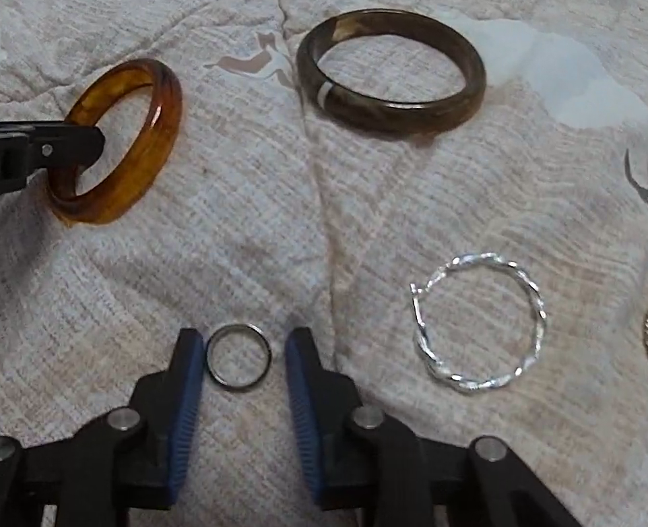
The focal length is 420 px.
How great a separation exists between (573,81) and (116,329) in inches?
8.01

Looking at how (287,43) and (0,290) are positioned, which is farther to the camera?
(287,43)

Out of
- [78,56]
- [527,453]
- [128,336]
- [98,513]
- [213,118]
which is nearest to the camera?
[98,513]

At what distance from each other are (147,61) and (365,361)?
0.471 feet

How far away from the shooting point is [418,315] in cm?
10.9

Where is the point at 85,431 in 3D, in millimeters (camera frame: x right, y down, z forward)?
(-42, 33, 63)

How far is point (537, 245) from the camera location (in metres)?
0.11

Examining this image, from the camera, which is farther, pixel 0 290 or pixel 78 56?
pixel 78 56

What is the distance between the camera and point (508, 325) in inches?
4.16

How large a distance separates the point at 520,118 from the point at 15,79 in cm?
25.1

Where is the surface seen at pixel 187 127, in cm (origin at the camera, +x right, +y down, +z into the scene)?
(-4.9, -4.9, 13.8)

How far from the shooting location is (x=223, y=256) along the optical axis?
12.0cm

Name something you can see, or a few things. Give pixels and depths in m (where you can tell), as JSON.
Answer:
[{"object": "twisted silver hoop", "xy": [481, 330]}, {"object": "pink quilt", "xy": [183, 317], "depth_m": 0.114}, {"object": "dark brown bangle", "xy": [393, 75]}, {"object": "small metal ring", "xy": [238, 356]}]

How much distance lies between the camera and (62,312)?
116mm

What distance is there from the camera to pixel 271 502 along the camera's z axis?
9.4cm

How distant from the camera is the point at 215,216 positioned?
12.4 centimetres

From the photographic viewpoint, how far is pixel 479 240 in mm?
116

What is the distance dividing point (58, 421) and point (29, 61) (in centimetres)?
20.1
